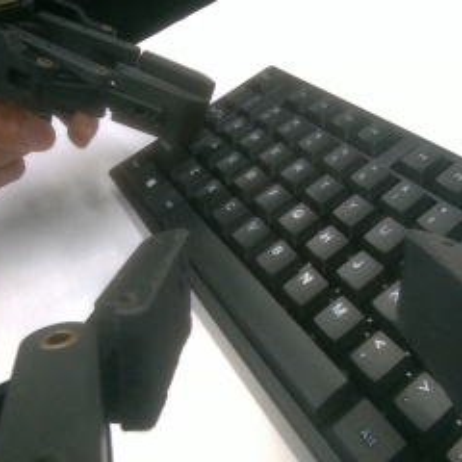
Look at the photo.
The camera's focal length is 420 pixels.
1. Suppose the space bar and a cup placed at the exact middle of the image trade positions. Which way does the cup travel, right or left?
right
2. Suppose you trimmed away the left half of the picture. Would most of the space bar remain?
yes
